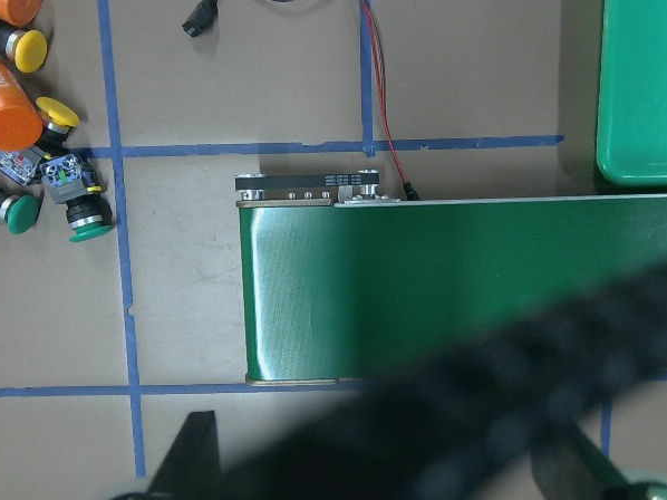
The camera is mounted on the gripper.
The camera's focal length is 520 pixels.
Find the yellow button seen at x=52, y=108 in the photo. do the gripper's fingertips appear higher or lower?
lower
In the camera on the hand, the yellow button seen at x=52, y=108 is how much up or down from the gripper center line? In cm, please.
up: 13.5 centimeters
